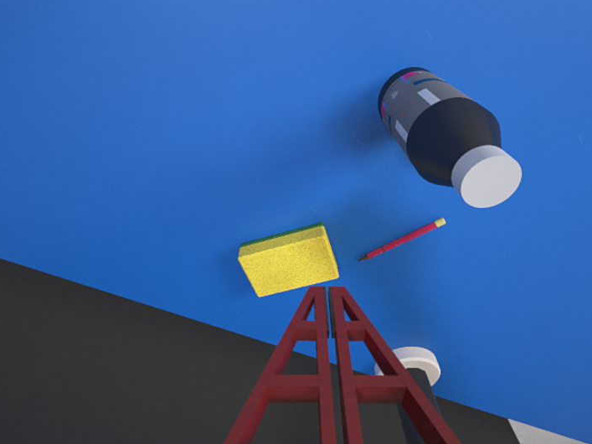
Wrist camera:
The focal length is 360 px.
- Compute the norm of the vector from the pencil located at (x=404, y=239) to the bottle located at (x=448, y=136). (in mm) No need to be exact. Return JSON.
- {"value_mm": 197}
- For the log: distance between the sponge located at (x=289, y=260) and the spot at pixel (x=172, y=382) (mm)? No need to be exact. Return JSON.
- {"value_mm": 328}
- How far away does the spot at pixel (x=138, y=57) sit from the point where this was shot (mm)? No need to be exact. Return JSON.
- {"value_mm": 283}
